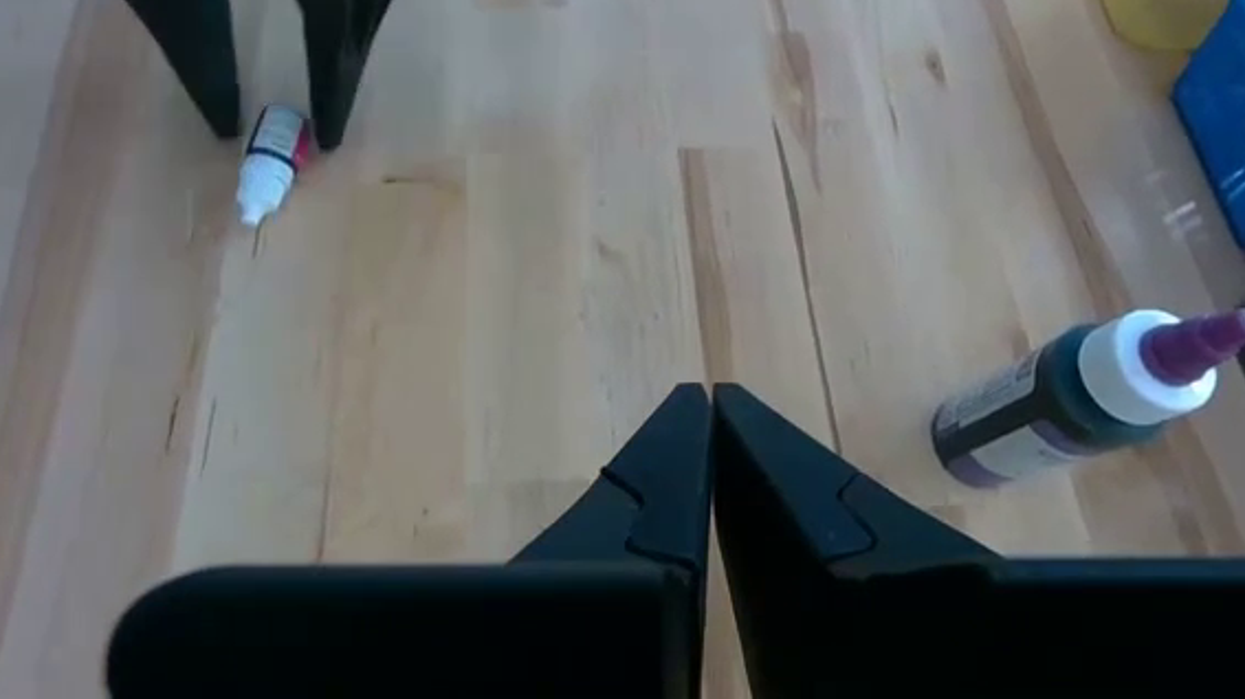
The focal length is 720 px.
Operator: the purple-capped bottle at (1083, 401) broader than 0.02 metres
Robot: yes
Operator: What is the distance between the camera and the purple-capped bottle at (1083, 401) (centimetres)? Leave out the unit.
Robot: 18.9
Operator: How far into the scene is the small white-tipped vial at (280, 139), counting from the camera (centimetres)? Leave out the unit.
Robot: 27.1
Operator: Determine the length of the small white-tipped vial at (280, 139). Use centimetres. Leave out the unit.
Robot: 4.8
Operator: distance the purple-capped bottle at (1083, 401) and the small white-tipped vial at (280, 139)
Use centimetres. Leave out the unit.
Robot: 28.3
